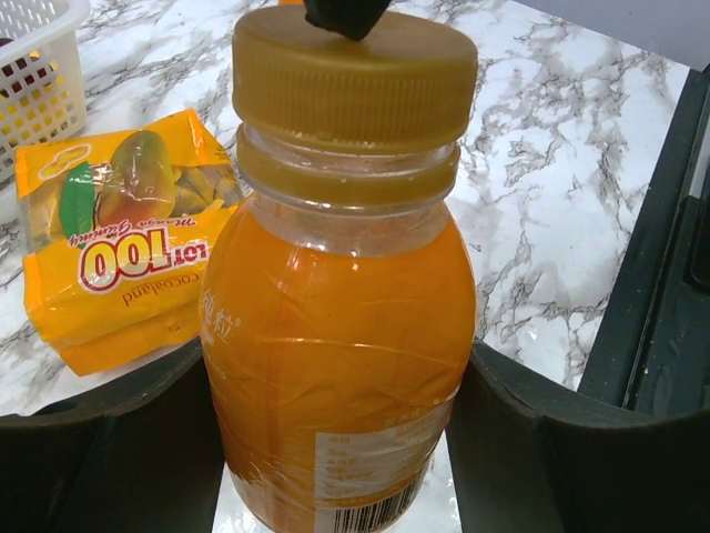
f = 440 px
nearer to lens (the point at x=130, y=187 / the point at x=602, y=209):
point at x=130, y=187
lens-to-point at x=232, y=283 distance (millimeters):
81
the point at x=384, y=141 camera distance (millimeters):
62
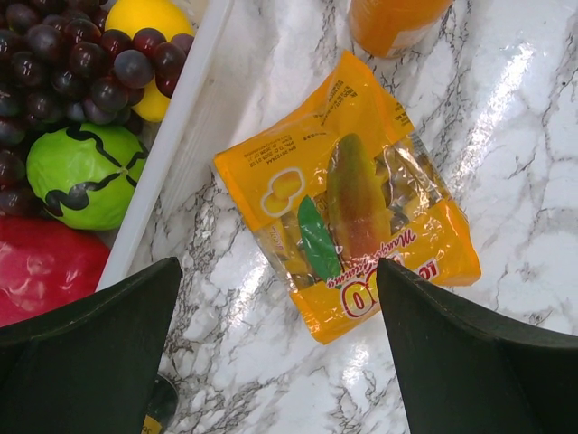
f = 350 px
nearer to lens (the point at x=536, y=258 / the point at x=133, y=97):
point at x=133, y=97
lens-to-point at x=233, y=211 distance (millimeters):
308
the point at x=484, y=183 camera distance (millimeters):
290
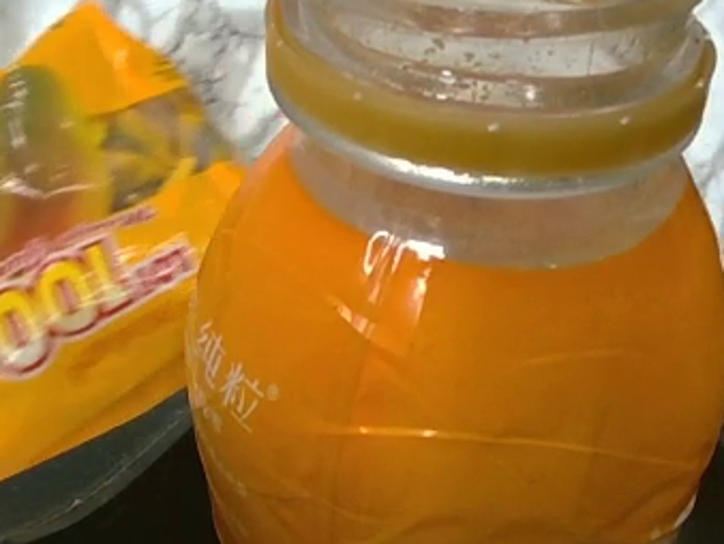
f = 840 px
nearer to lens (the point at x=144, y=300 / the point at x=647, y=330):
point at x=647, y=330
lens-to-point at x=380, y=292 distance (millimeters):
74
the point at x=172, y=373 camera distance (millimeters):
305
